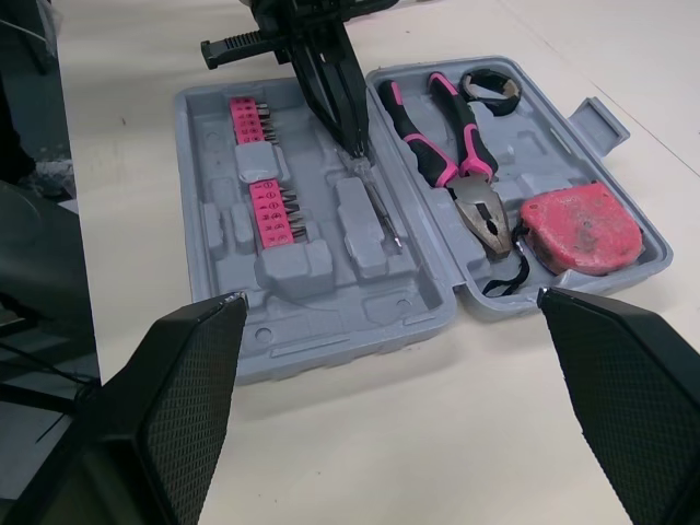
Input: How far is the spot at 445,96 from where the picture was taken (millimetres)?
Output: 298
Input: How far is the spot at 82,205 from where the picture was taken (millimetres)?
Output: 249
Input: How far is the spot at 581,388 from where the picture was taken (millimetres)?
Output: 86
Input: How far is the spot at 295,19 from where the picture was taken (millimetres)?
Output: 225
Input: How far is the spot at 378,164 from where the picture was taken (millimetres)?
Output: 258
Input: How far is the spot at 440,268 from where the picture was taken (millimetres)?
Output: 219
